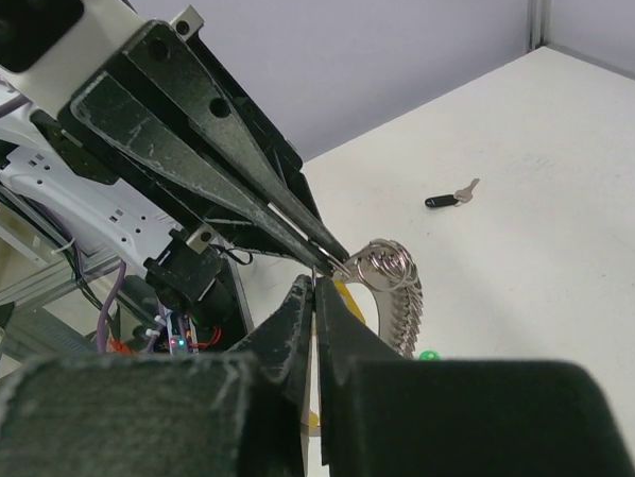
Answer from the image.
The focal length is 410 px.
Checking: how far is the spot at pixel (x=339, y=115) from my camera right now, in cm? 81.1
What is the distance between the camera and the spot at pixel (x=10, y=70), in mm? 149
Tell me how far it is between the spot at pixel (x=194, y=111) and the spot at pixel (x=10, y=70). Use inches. 2.6
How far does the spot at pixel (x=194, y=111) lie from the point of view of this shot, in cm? 16.8
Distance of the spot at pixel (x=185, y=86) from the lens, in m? 0.167
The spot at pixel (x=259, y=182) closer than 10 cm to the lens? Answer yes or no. no
